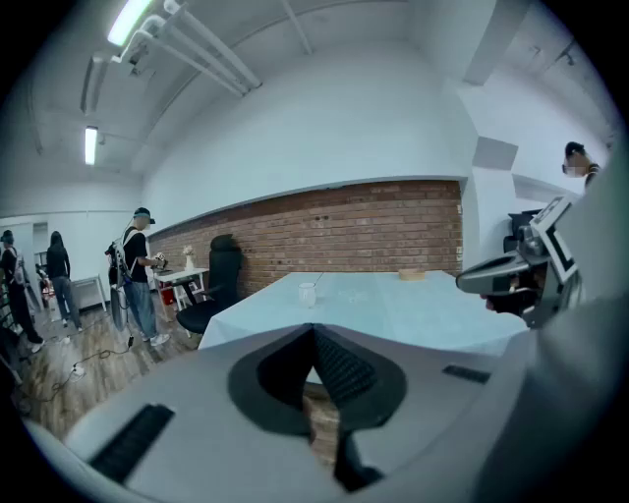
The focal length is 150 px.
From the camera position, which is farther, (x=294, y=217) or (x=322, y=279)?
(x=294, y=217)

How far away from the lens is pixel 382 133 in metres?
0.806

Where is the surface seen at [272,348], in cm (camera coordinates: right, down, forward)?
(-2.3, 5.3, 7.1)

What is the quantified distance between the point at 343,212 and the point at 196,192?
1733 mm

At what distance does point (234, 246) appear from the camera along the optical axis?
4.450ft

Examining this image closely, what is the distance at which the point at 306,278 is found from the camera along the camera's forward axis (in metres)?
1.051

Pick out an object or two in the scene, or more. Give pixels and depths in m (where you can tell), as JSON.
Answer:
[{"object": "cup", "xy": [308, 293], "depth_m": 0.600}, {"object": "office chair", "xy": [217, 285]}]

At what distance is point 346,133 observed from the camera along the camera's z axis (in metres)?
0.880

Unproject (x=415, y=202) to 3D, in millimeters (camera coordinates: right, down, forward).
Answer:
(728, -354, 925)

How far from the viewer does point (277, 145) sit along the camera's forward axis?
1050 millimetres

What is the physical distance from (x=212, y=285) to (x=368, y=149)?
6.092 ft

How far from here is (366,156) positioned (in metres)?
0.868

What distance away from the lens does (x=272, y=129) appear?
3.431 ft

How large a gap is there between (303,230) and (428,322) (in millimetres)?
1032

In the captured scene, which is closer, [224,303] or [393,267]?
[393,267]

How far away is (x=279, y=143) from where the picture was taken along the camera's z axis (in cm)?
104.4

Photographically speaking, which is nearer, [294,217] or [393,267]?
[393,267]

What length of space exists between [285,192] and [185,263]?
205.3 centimetres
